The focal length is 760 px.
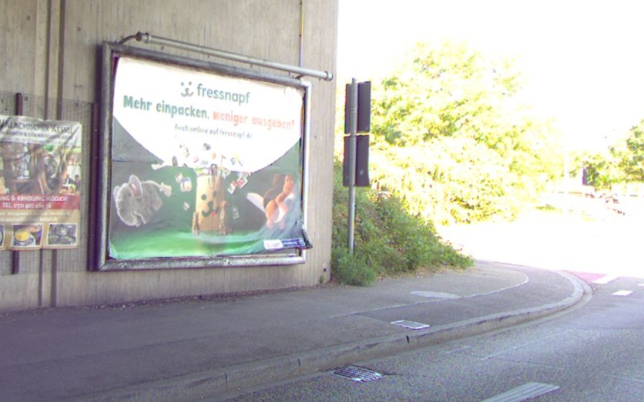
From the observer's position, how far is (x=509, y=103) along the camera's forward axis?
62.9 m

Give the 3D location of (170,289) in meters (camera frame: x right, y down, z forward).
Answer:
(-2.02, 1.14, 10.05)

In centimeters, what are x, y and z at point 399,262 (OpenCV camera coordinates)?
(140, 111, 1504)

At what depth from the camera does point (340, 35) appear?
42.0 ft

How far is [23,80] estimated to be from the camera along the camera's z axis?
832cm

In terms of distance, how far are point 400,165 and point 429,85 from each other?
1471 centimetres

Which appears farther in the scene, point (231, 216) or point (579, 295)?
point (579, 295)

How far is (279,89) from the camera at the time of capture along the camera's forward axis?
11528mm

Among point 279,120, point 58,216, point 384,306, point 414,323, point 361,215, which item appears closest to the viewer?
point 58,216

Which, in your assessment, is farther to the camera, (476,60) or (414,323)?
(476,60)

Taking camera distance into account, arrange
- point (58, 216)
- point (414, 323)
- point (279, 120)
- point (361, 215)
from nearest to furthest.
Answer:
1. point (58, 216)
2. point (414, 323)
3. point (279, 120)
4. point (361, 215)

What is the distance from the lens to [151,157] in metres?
9.60

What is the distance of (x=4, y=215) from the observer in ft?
26.7

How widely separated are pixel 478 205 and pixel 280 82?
42.2 metres

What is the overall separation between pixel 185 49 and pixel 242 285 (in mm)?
3363

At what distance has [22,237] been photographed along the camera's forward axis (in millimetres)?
8278

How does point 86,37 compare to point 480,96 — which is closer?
point 86,37

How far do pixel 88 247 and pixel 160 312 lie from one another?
1222mm

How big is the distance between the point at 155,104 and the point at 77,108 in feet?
3.73

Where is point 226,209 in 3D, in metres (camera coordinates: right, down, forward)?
(-1.33, 0.11, 10.68)

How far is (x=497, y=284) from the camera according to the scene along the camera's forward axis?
13.9 meters

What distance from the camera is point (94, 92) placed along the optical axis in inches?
357

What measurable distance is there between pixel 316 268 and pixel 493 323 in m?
3.02
